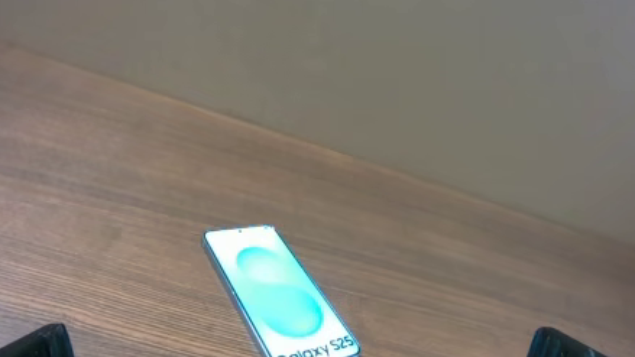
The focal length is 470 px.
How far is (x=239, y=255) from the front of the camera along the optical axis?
379 millimetres

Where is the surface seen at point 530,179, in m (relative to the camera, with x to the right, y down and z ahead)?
(0.298, 0.002, 0.663)

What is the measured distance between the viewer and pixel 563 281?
21.31 inches

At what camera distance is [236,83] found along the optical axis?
1.960ft

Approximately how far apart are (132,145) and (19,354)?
0.423m

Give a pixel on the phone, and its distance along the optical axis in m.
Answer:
(282, 302), 0.349 m

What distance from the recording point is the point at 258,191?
480mm

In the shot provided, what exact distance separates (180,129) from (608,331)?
50.6 cm

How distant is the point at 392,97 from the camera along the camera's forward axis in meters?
0.605

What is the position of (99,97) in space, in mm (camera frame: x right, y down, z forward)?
(-252, -93, 535)

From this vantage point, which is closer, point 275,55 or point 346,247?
point 346,247

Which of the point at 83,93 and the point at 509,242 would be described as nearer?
the point at 83,93

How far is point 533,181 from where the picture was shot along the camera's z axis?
66.5 cm

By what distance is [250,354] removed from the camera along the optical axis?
0.302m

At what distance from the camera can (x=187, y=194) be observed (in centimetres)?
43.2

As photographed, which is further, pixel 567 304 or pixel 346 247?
pixel 567 304

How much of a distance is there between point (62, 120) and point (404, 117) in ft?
1.315

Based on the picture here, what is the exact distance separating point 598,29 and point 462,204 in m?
0.264
